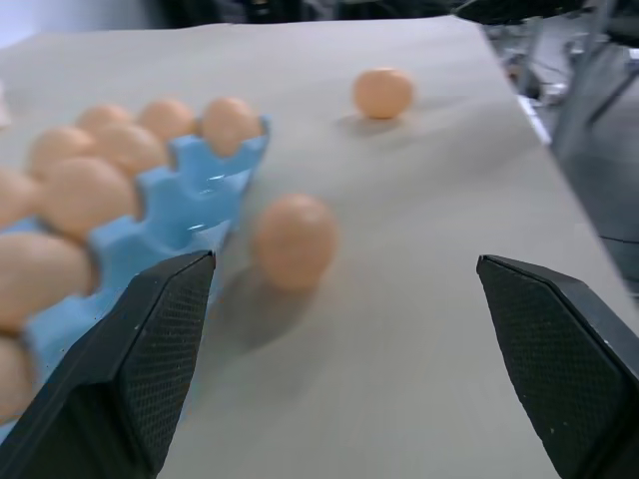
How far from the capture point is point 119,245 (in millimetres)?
175

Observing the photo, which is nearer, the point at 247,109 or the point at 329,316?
the point at 329,316

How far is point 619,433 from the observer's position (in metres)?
0.057

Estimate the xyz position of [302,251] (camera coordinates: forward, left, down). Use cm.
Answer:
(17.7, 0.8, 0.5)

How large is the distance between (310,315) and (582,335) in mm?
121

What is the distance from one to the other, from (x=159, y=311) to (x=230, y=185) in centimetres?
15.5

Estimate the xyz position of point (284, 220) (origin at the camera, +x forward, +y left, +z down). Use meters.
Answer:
(0.180, 0.016, -0.009)

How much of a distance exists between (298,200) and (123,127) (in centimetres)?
13.5

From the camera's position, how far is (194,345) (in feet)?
0.282

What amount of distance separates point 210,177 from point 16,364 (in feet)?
0.495

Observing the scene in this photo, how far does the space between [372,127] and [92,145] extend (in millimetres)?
204

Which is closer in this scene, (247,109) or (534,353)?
(534,353)

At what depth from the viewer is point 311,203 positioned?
0.187 meters

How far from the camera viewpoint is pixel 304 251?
17.7 cm

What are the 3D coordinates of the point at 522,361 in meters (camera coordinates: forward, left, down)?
(0.081, -0.042, 0.025)

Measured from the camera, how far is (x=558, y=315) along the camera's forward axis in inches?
2.77

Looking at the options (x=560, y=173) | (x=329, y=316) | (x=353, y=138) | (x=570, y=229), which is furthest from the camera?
(x=353, y=138)

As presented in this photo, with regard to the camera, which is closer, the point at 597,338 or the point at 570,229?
the point at 597,338

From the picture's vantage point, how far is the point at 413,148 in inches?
11.42

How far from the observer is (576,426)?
0.065 metres

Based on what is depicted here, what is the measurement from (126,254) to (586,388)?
17.3 centimetres

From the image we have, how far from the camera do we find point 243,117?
0.272 meters

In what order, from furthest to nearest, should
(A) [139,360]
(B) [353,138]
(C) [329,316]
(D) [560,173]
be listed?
(B) [353,138] → (D) [560,173] → (C) [329,316] → (A) [139,360]
